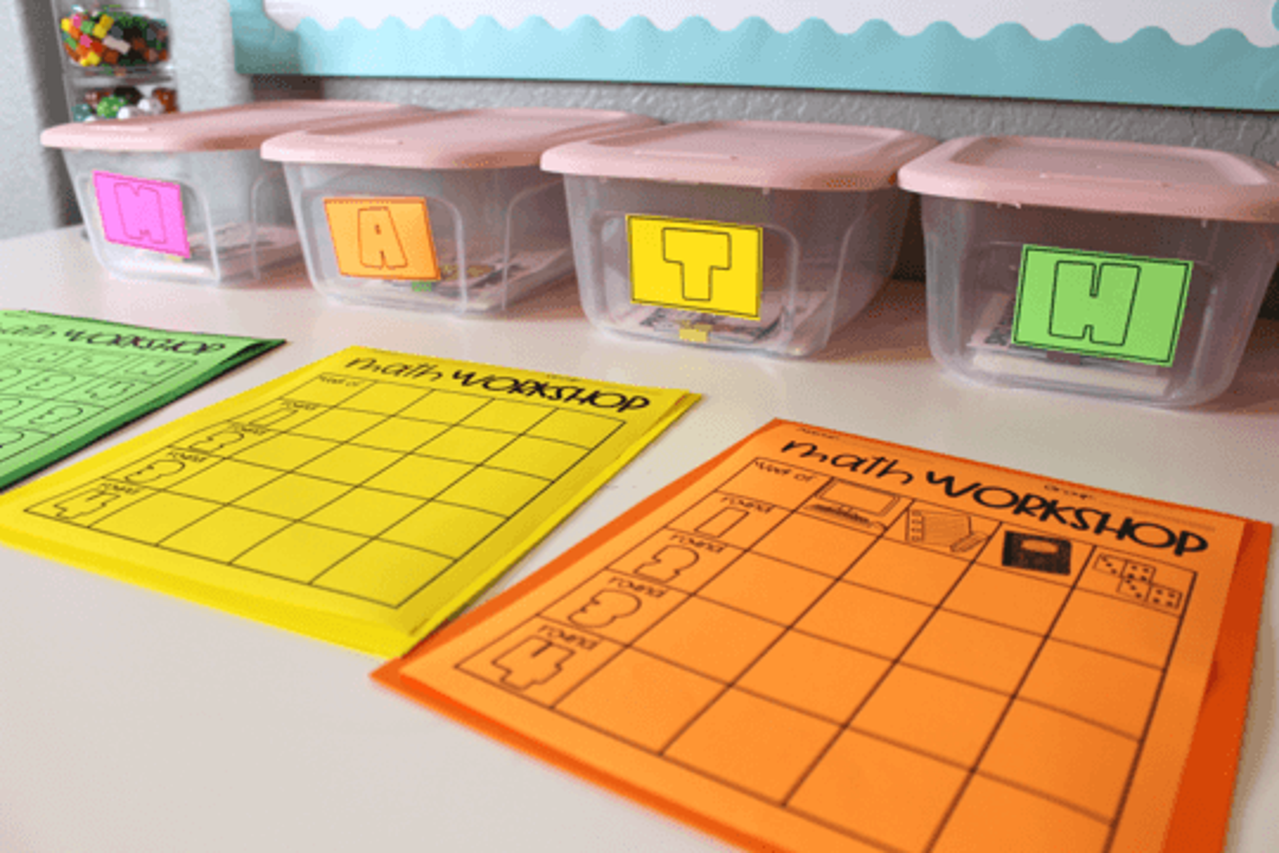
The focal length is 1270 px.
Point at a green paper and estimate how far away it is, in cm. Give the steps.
Location: (1102, 304)
Edge pixels: (1017, 294), (1185, 311)
Span in pixels = √((1185 − 1017)² + (311 − 294)²) = 169 px
Real span ≈ 10.7 cm
Depth = focal length × real span / span in pixels = 1270 × 10.7 / 169 = 80.4 cm
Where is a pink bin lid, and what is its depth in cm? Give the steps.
Location: (448, 136)
Edge pixels: (264, 150), (652, 122)
Span in pixels = √((652 − 264)² + (150 − 122)²) = 389 px
Real span ≈ 30.3 cm
Depth = focal length × real span / span in pixels = 1270 × 30.3 / 389 = 98.9 cm
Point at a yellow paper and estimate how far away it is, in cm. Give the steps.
Location: (697, 266)
Edge pixels: (631, 249), (761, 280)
Span in pixels = √((761 − 631)² + (280 − 249)²) = 134 px
Real span ≈ 9.4 cm
Depth = focal length × real span / span in pixels = 1270 × 9.4 / 134 = 89.1 cm
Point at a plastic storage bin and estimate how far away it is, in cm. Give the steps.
Location: (439, 204)
Edge pixels: (301, 223), (652, 124)
Span in pixels = √((652 − 301)² + (223 − 124)²) = 365 px
Real span ≈ 28.7 cm
Depth = focal length × real span / span in pixels = 1270 × 28.7 / 365 = 99.9 cm
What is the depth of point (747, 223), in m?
0.885
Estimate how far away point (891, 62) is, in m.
1.068
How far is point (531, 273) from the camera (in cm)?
107.0
